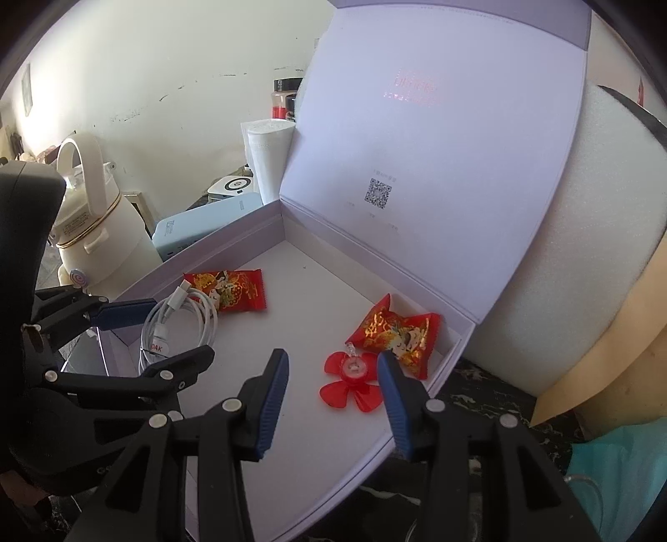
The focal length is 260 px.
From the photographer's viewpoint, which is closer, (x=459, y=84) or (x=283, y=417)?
(x=459, y=84)

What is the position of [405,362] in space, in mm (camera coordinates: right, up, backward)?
(54, -54, -177)

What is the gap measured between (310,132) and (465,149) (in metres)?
0.138

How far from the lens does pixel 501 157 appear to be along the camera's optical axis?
11.3cm

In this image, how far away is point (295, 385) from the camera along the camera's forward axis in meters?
0.184

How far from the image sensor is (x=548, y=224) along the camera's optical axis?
4.37 inches

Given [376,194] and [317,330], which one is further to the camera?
[317,330]

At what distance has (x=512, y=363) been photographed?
0.170 m

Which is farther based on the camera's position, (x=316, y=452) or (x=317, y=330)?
(x=317, y=330)

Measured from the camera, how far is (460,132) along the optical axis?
12.4 cm

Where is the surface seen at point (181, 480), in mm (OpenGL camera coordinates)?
(-47, -60, -53)

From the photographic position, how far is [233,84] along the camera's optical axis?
32.0 centimetres

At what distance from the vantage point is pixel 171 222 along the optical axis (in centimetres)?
28.0

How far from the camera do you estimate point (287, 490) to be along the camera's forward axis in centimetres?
13.3

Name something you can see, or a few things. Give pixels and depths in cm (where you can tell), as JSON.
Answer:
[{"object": "red plastic propeller", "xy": [350, 384], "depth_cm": 17.1}, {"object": "coiled white cable", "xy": [184, 317]}, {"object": "open white box", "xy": [234, 234], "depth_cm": 23.5}]

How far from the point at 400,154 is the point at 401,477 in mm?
227

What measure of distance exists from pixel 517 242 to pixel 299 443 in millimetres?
195

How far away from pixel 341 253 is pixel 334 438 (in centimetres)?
15.4
